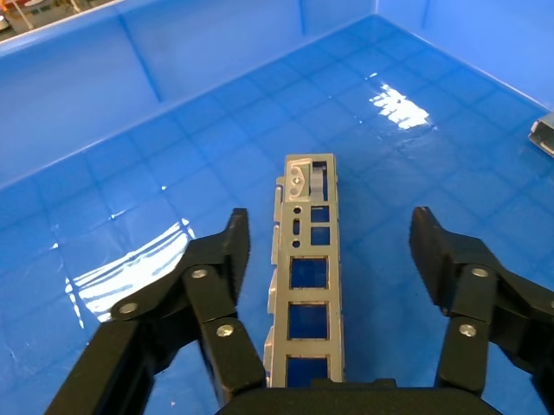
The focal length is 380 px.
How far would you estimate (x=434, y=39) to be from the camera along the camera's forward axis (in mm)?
282

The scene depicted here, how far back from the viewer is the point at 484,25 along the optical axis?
0.245 metres

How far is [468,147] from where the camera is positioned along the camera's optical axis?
0.220 m

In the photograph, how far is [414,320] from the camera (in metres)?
0.166

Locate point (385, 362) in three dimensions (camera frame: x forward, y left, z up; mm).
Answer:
(158, -47, -67)

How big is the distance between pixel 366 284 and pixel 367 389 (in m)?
0.112

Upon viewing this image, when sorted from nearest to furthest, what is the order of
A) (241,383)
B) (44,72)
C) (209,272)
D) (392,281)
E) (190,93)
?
(241,383), (209,272), (392,281), (44,72), (190,93)

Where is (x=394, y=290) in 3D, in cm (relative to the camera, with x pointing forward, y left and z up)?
(17.5, -5.6, -4.0)

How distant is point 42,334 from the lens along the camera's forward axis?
185 mm

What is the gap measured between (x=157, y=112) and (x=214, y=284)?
0.620 feet

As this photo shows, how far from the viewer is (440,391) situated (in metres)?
0.068

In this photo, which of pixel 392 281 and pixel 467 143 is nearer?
pixel 392 281

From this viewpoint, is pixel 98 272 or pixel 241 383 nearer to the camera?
pixel 241 383

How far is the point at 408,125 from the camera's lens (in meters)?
0.236

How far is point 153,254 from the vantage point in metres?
0.203

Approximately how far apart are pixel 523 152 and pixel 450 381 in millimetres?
189

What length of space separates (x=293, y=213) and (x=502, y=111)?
0.163m

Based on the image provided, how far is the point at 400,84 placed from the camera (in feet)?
0.853

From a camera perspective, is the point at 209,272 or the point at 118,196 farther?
the point at 118,196

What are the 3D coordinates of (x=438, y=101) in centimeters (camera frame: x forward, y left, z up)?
(24.5, -10.8, 7.1)

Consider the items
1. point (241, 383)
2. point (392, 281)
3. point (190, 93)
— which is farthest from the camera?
point (190, 93)

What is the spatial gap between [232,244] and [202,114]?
15.2 centimetres

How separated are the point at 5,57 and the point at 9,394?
0.164 meters
